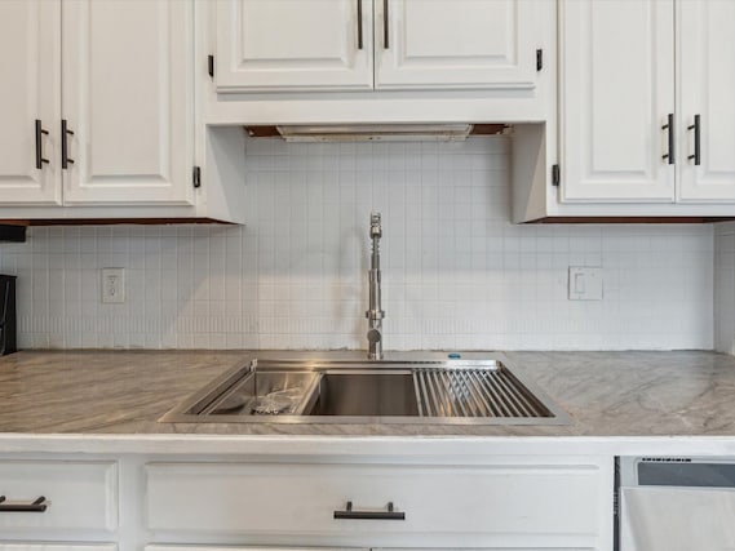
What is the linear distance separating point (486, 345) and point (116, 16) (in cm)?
139

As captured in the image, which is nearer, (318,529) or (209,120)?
(318,529)

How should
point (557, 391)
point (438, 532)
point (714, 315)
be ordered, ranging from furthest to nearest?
point (714, 315) > point (557, 391) > point (438, 532)

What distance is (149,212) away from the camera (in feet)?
4.19

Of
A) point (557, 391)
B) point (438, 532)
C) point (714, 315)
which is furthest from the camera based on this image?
point (714, 315)

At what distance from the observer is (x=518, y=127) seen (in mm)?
1439

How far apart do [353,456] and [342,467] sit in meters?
0.03

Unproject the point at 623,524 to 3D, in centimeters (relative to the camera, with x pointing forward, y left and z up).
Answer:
(86, -47, -46)

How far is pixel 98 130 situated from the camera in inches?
49.2

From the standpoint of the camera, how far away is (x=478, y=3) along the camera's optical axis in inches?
46.7

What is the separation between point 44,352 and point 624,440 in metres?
1.67

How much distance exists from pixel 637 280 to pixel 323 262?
102 centimetres

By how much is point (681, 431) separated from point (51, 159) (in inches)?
61.9

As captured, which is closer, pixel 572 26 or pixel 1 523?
pixel 1 523

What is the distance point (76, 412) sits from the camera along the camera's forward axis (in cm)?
101

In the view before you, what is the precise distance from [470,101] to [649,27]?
473 mm

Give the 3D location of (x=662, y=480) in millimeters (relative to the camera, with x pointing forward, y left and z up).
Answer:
(853, -536, -373)

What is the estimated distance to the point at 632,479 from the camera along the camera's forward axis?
2.81ft

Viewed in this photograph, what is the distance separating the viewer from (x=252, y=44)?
4.01 ft

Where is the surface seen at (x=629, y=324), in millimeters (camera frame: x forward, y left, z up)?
(1526, -852, -159)

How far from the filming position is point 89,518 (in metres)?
0.91

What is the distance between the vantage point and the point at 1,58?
1.26 m

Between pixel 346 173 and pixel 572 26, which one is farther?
pixel 346 173
